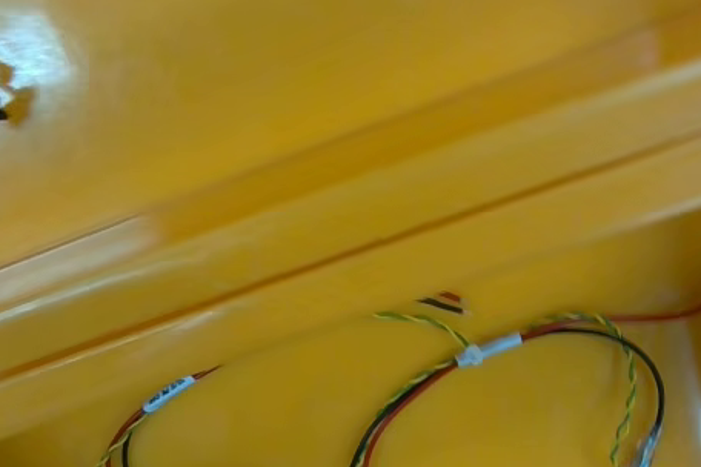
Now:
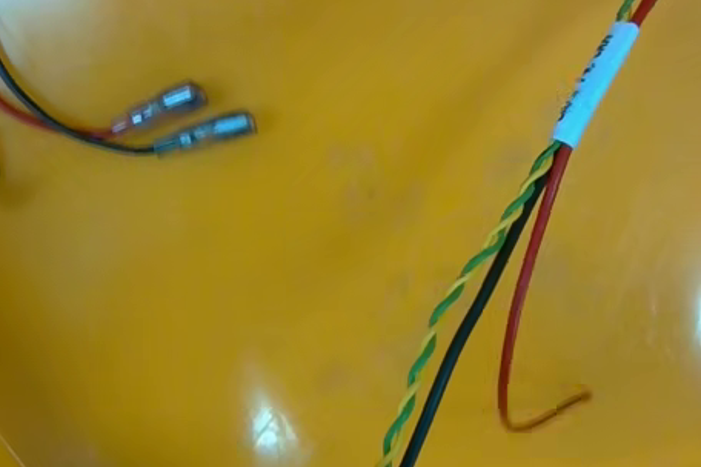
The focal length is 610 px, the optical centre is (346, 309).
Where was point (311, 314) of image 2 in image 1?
out of view
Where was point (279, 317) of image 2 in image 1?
out of view
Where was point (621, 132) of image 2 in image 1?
out of view
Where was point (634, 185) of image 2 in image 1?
out of view
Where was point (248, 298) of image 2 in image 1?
out of view
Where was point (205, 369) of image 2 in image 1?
out of view
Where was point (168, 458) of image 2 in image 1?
out of view
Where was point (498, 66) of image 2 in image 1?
out of view
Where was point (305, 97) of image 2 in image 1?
out of view
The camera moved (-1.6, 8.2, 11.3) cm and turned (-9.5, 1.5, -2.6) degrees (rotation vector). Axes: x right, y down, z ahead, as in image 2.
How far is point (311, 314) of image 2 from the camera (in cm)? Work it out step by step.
Same point in image 1: out of view, so can't triangulate
Depth ≈ 16.1 cm
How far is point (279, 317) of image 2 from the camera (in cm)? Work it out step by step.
Same point in image 1: out of view, so can't triangulate
Depth ≈ 16.2 cm
